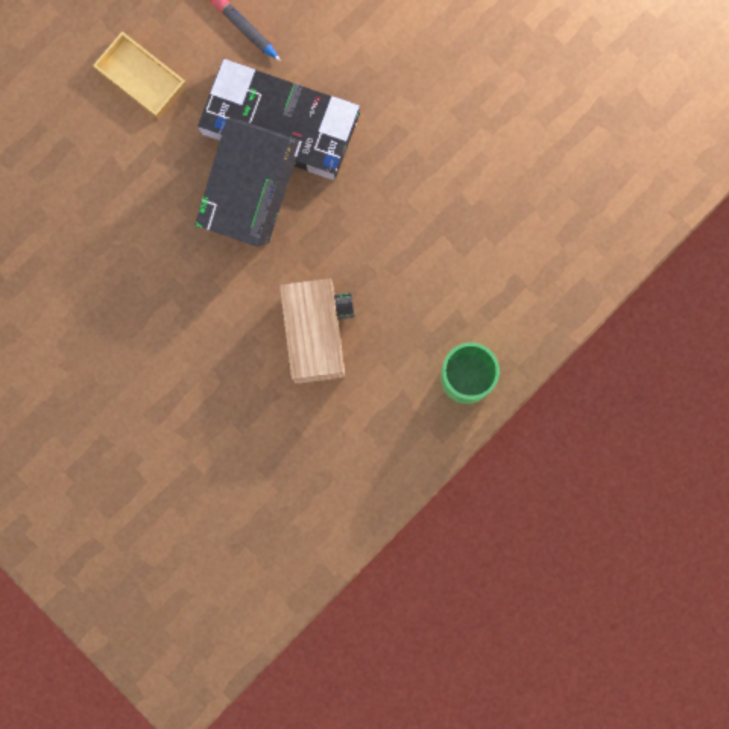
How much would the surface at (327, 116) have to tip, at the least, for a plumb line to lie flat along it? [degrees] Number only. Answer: 90
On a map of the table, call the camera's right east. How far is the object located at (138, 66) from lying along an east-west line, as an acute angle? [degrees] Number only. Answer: 39
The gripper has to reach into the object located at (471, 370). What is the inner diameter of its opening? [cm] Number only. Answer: 3.7
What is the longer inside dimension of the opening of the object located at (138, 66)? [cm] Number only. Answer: 6.2
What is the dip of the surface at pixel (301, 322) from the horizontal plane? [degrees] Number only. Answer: 0
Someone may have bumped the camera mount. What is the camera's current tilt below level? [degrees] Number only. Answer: 84
